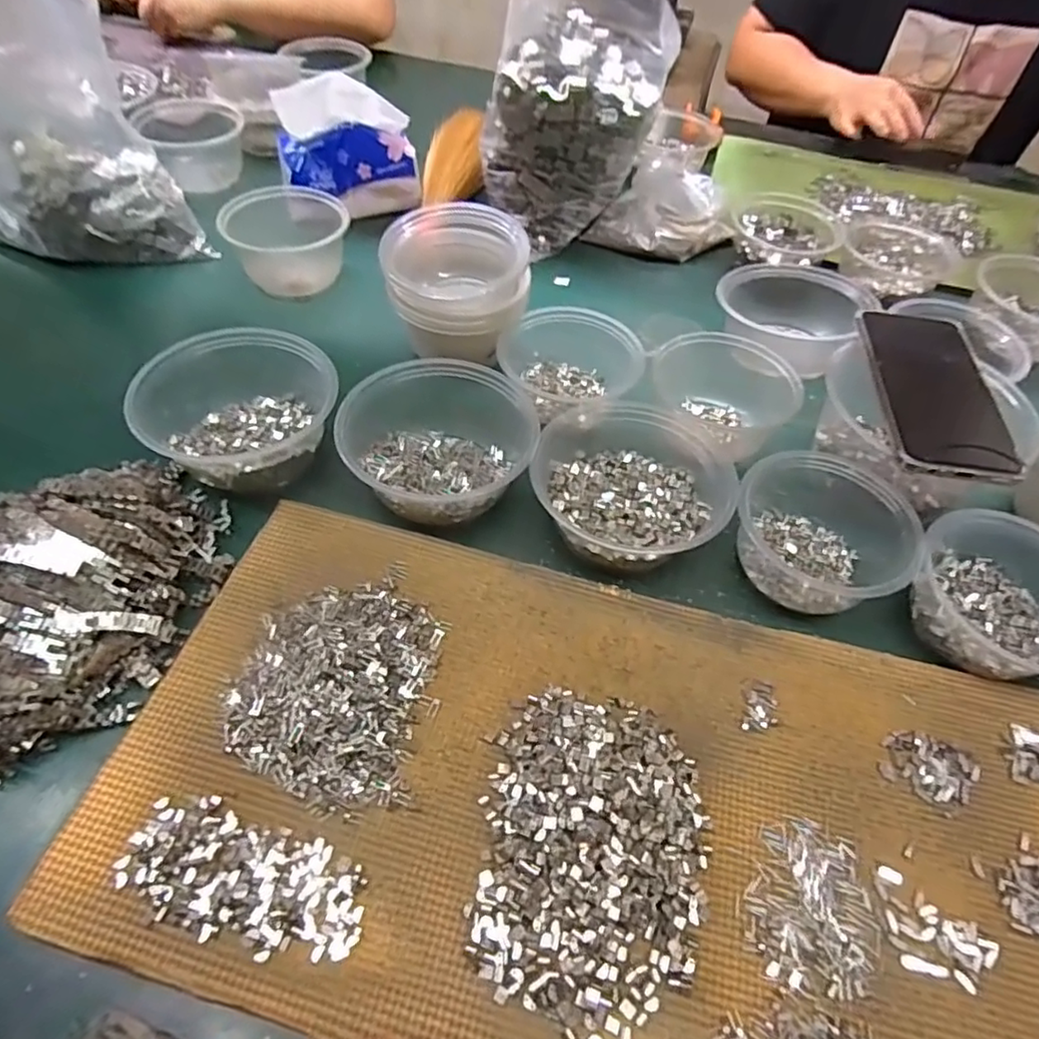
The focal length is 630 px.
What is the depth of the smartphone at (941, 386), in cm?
43.7
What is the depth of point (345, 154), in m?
0.632
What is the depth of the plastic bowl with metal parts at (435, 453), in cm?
45.7
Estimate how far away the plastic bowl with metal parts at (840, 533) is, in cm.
42.5
